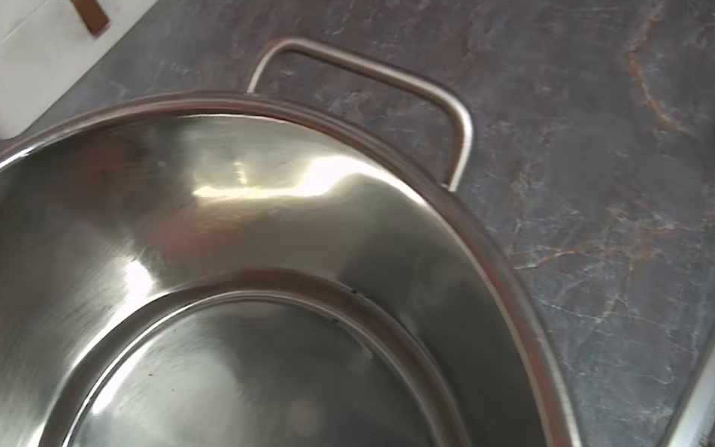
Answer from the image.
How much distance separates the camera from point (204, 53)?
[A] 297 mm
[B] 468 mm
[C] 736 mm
[B]
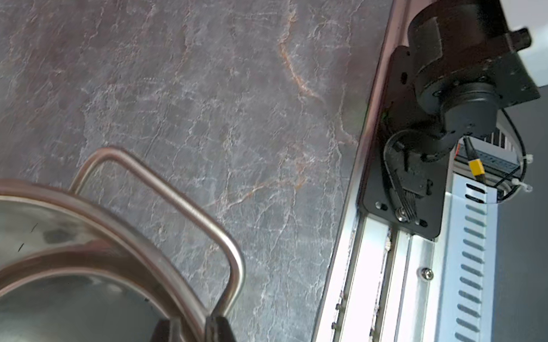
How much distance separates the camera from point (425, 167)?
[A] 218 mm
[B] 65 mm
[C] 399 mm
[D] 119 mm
[C]
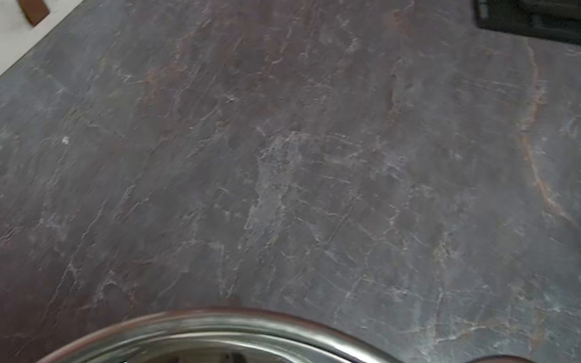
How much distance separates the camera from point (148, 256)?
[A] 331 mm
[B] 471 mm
[A]
